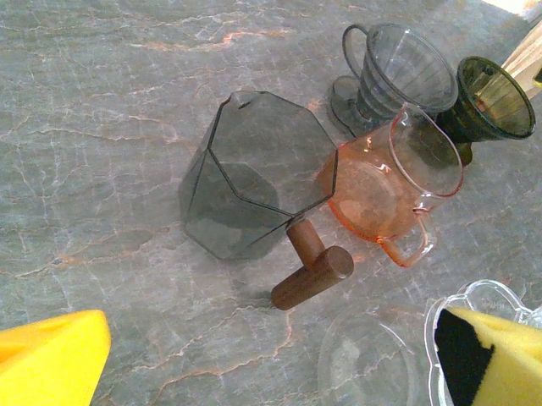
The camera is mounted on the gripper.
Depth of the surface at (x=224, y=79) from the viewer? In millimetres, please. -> 326
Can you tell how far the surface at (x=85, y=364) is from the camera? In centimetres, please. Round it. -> 8
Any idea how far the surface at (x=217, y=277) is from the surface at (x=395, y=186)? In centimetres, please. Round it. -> 15
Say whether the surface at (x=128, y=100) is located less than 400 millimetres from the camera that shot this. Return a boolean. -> True
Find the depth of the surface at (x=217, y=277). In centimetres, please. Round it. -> 25
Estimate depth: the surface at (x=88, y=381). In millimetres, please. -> 86
